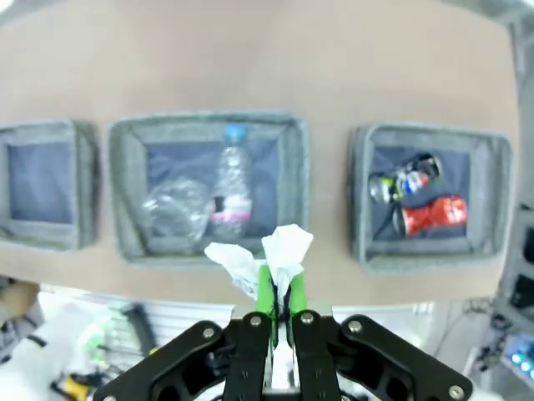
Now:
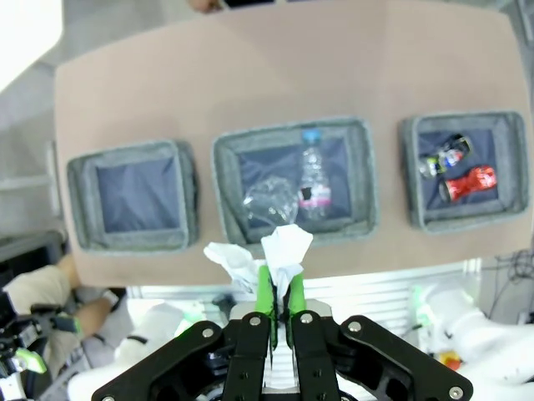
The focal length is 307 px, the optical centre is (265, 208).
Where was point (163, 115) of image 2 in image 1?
[78, 92]
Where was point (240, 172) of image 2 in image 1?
[147, 167]
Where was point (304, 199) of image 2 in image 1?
[217, 210]
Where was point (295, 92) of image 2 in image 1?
[227, 77]
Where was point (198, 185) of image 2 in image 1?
[99, 177]
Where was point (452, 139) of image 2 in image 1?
[418, 159]
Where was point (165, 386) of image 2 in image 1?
on the gripper
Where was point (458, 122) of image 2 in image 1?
[429, 139]
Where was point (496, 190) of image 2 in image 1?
[464, 226]
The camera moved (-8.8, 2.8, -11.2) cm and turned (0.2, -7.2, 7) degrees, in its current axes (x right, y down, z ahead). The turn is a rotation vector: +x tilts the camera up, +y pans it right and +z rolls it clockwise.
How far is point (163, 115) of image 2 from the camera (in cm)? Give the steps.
In image 1: (78, 92)
Lens distortion: too large to triangulate
Estimated depth ~ 61.7 cm
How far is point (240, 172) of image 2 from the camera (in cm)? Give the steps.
In image 1: (147, 167)
Lens distortion: too large to triangulate
Estimated depth ~ 60.9 cm
